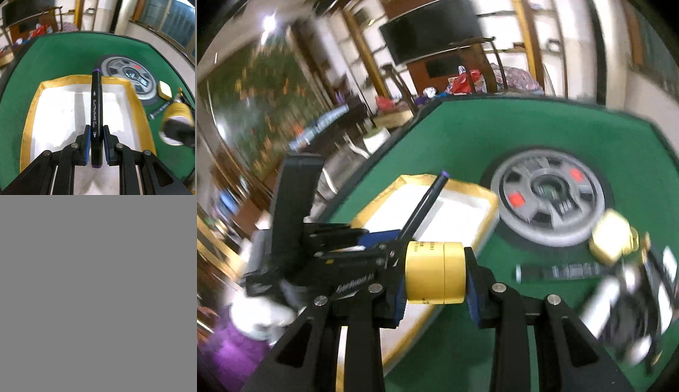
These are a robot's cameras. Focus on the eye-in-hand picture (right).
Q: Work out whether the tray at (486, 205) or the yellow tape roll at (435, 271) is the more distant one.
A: The tray.
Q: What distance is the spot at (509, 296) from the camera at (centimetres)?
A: 6.9cm.
